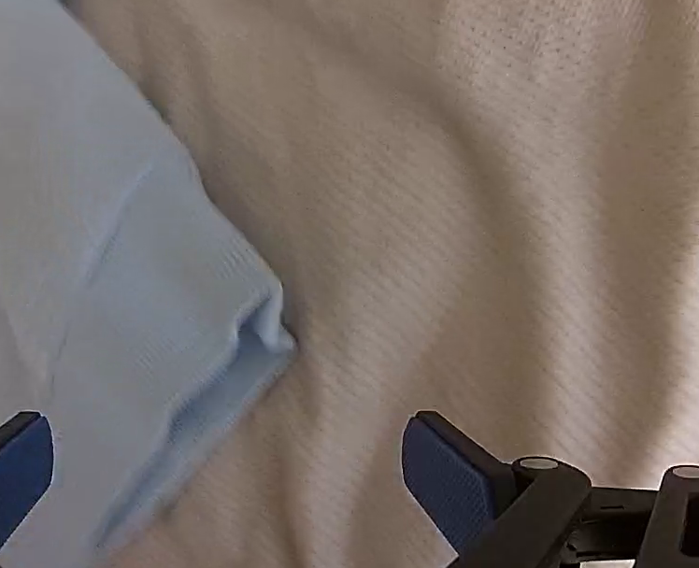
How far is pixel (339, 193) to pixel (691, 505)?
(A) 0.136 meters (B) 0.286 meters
A

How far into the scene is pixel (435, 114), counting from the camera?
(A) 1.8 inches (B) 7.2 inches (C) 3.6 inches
B

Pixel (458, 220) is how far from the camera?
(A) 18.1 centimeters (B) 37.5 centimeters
A

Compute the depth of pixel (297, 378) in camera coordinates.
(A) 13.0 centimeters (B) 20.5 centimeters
B

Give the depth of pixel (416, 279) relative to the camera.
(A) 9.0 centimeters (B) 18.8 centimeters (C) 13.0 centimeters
B

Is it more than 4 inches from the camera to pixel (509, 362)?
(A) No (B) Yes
B

